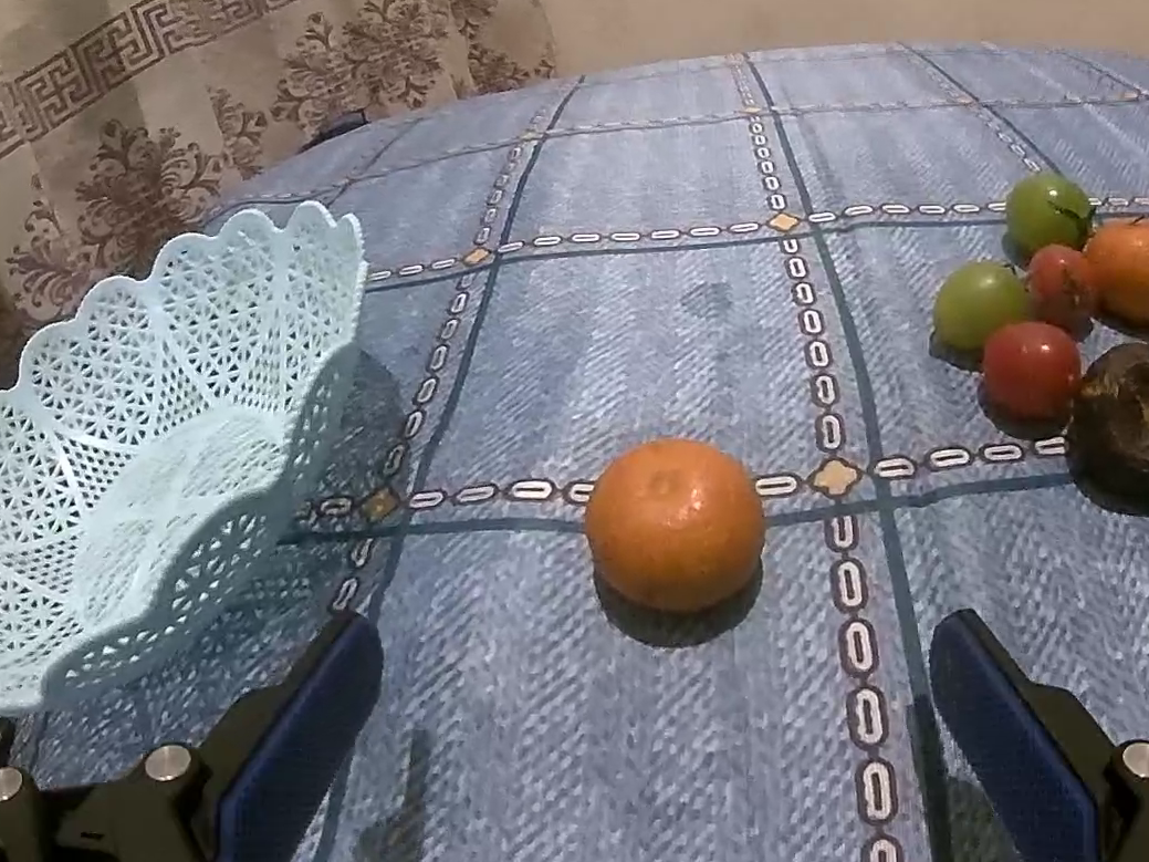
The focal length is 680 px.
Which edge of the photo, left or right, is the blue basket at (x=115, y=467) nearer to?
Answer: Left.
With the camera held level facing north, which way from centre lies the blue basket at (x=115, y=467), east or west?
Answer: West.
